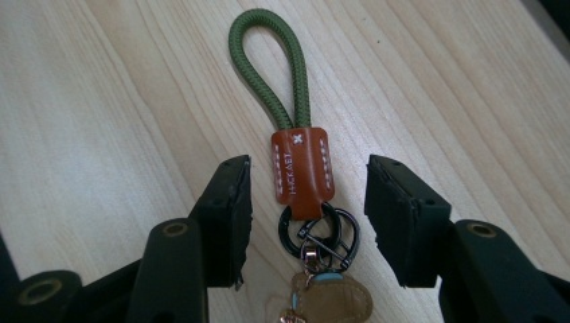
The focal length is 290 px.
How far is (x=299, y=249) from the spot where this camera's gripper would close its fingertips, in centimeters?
3.7

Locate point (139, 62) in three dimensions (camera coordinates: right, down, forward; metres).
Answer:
(-0.074, -0.050, 0.147)

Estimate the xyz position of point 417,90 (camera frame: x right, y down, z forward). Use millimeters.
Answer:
(64, -34, 140)

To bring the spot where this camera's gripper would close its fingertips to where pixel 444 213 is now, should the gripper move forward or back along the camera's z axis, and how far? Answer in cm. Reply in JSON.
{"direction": "back", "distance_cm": 4.3}

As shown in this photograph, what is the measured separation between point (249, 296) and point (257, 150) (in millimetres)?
67

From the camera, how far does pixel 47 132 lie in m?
0.144

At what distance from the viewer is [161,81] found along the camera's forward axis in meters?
0.145

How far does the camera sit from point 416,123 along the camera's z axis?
0.454 ft

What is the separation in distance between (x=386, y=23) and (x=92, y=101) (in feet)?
0.500

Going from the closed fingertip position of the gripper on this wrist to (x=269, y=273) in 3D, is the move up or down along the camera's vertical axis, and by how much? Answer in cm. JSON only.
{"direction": "down", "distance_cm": 4.5}

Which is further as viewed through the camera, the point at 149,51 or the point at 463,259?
the point at 149,51

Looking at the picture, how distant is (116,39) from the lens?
14.9 centimetres

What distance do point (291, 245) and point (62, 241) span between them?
10.9 centimetres

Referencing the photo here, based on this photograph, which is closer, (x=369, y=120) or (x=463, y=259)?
(x=463, y=259)

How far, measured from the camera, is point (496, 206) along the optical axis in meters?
0.132

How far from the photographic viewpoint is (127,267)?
0.065m

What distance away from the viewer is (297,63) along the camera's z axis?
0.139m

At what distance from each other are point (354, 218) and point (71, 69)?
0.520 feet

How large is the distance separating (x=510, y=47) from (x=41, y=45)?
0.775 feet

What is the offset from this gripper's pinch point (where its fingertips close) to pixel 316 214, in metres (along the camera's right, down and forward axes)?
(0.005, 0.016, 0.013)

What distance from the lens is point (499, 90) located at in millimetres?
139

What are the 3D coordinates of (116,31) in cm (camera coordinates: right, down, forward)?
(-8.7, -6.7, 15.0)

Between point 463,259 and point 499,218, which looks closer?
point 463,259

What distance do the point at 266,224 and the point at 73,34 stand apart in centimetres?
14.0

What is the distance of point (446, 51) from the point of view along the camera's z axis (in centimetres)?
14.2
